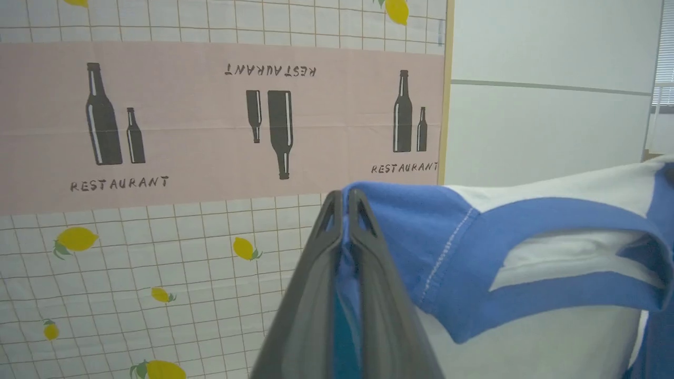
What is the direct line distance between the plain white wall at (548, 79) and the patterned cloth backdrop at (158, 131)?
Answer: 119.5 cm
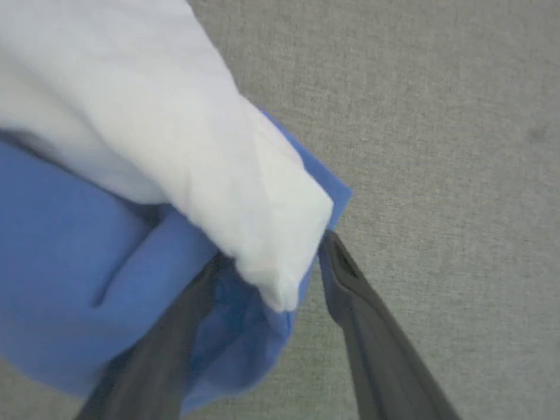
What is the direct line distance between the spot at pixel (388, 38) and the spot at pixel (391, 72)?
Answer: 1.8 cm
